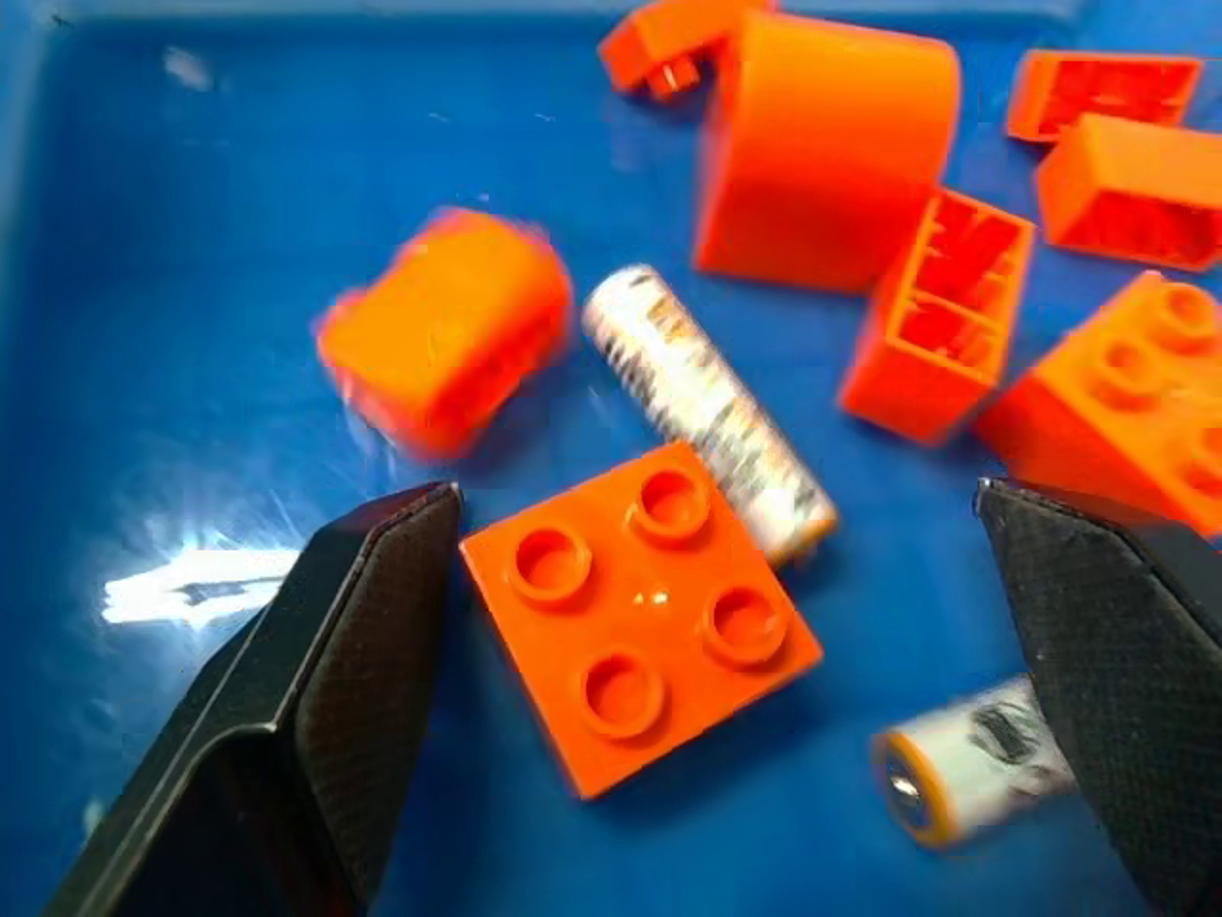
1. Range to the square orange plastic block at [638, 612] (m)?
0.09 m
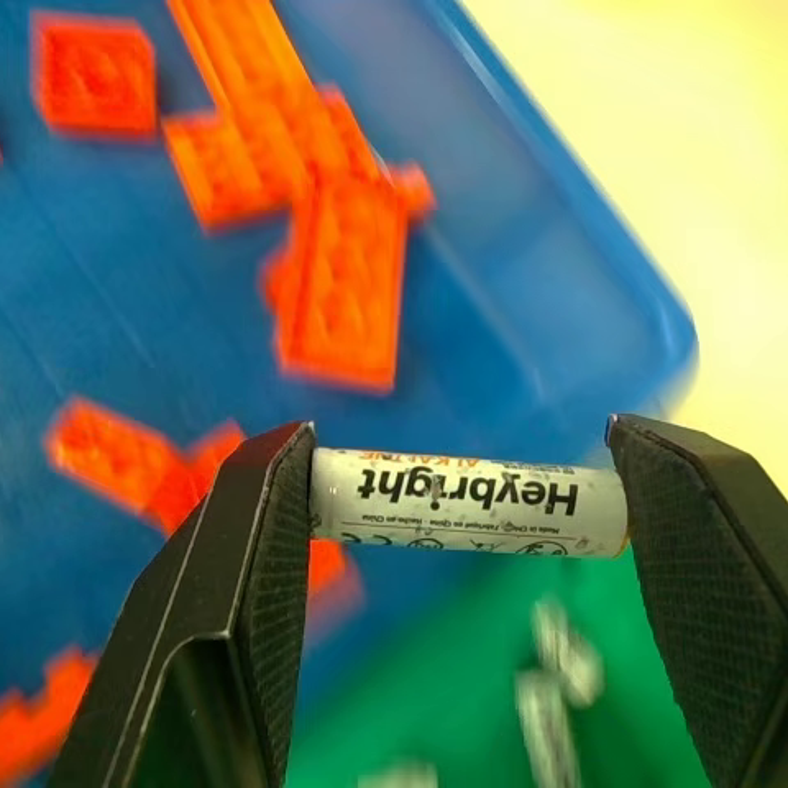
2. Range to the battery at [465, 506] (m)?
0.09 m
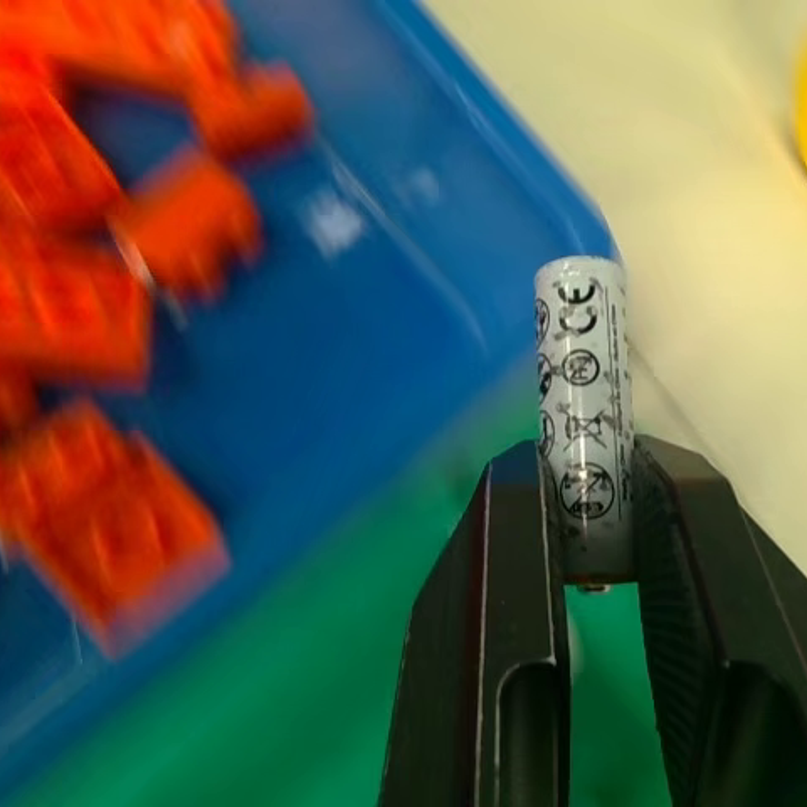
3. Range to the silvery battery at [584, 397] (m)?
0.09 m
